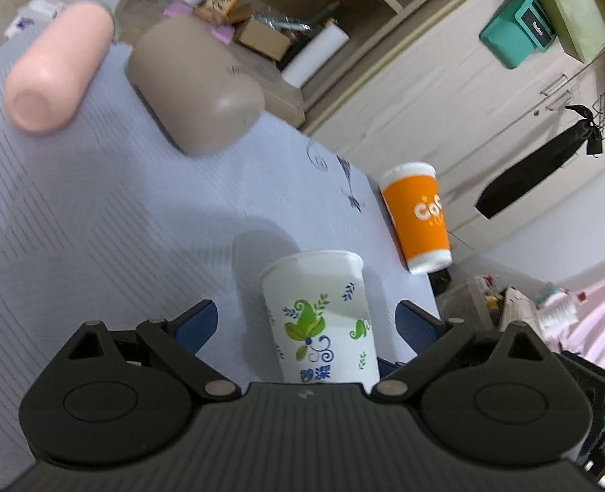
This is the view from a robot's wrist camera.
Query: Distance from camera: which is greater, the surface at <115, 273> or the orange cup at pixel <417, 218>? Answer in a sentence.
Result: Between the surface at <115, 273> and the orange cup at pixel <417, 218>, the one lying at greater depth is the orange cup at pixel <417, 218>.
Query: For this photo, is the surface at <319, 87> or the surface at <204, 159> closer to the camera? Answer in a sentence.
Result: Weighing the surface at <319, 87> against the surface at <204, 159> for camera distance, the nearer is the surface at <204, 159>.
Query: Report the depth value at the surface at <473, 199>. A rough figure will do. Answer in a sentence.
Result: Along the camera's viewing axis, the surface at <473, 199> is 88 cm out.
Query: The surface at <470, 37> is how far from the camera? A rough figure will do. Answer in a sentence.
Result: The estimated depth of the surface at <470, 37> from the camera is 40 cm.
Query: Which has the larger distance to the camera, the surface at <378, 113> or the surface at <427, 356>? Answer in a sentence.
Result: Of the surface at <378, 113> and the surface at <427, 356>, the camera is farther from the surface at <378, 113>.
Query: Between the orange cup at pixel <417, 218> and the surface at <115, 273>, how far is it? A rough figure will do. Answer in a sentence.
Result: In the real scene, the surface at <115, 273> and the orange cup at pixel <417, 218> are separated by 33 cm, point to point.
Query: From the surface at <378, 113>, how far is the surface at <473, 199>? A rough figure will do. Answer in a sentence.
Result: Measured in 3D, the distance from the surface at <378, 113> to the surface at <473, 199> is 54 cm.
